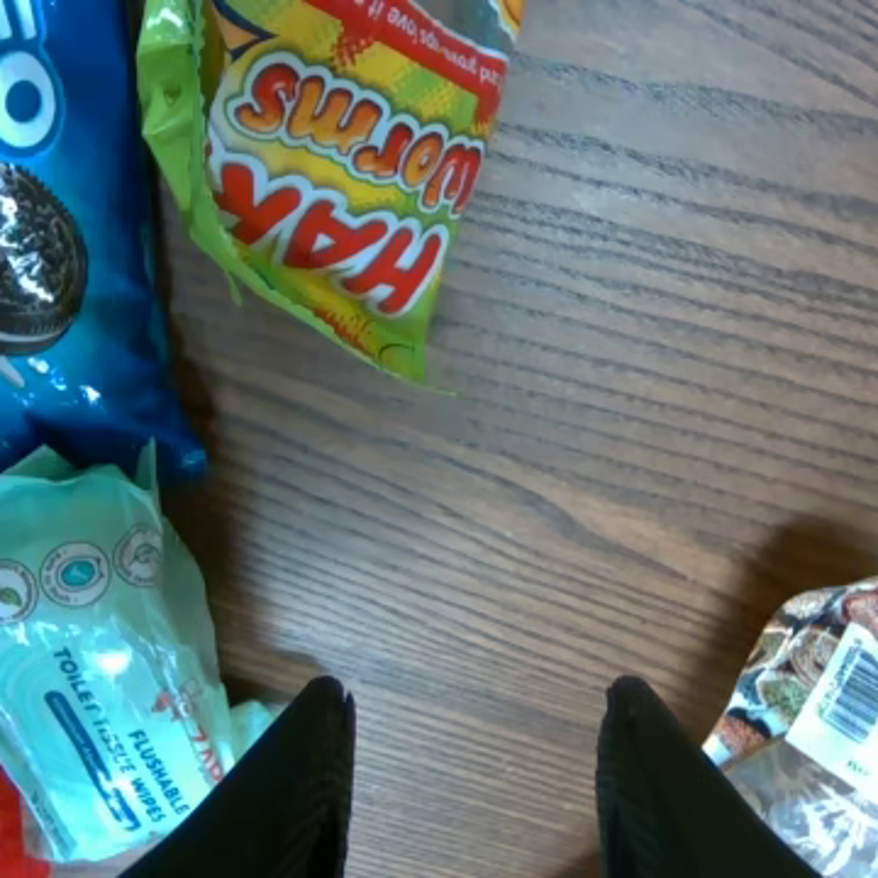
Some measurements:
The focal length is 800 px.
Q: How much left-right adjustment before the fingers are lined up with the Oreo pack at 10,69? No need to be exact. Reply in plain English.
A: Approximately 9 centimeters left.
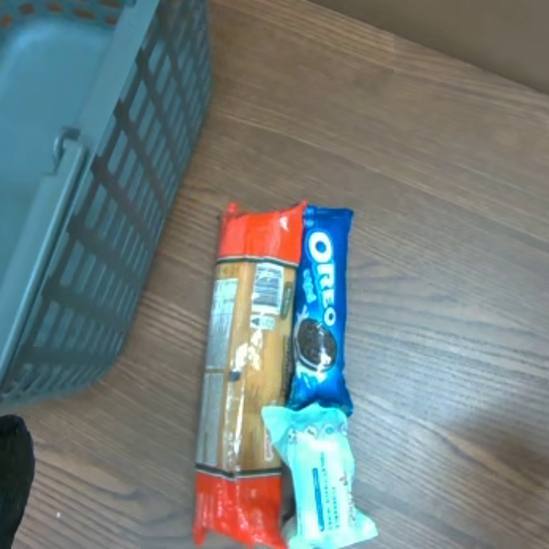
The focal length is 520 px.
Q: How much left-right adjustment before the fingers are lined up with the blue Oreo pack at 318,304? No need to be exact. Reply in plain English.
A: Approximately 2 centimeters right.
